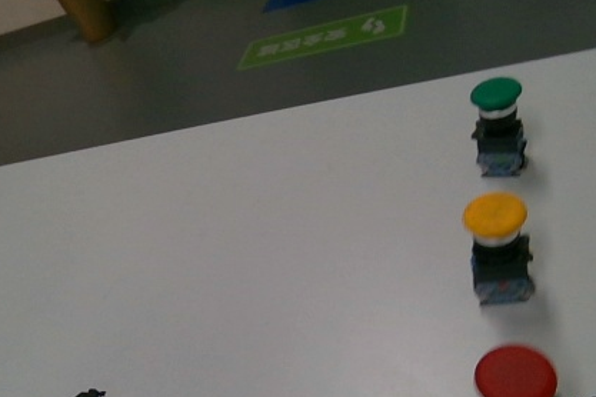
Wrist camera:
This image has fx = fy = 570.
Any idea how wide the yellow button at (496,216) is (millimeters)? 38 mm
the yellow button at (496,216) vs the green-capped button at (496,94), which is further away the green-capped button
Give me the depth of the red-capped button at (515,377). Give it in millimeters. 283 mm
